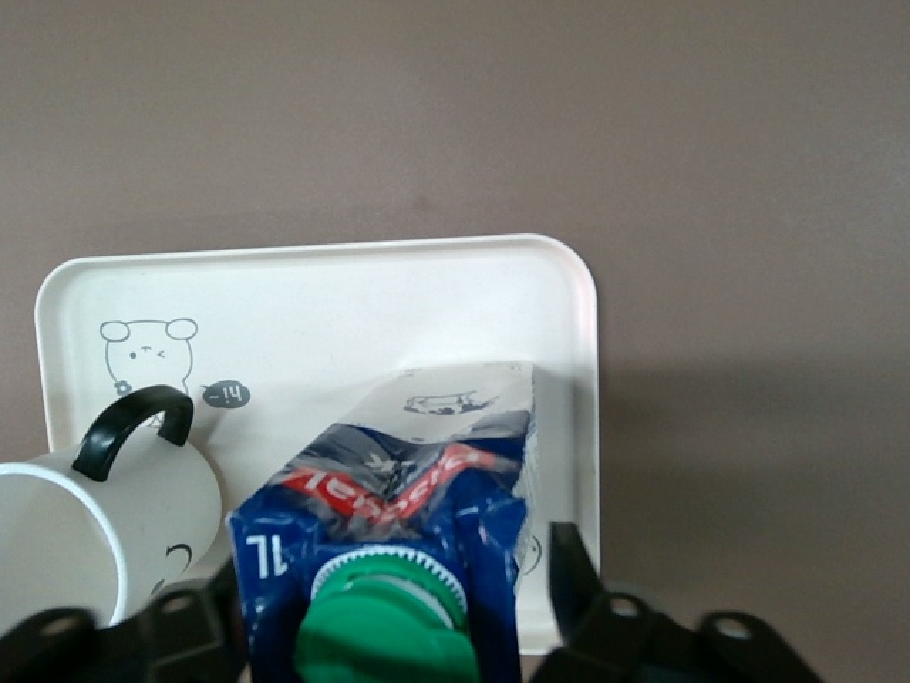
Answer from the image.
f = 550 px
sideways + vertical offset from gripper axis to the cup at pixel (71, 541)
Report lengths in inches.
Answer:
7.7 inches left; 2.4 inches down
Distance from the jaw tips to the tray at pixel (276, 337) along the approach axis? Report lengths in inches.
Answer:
5.7 inches
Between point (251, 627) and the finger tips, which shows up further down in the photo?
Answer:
point (251, 627)
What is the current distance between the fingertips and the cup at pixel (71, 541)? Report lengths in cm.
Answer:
24.0 centimeters
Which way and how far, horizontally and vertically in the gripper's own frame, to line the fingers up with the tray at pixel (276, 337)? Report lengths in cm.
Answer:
8.8 centimeters left; 4.6 centimeters up
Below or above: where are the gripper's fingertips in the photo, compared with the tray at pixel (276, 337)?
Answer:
below
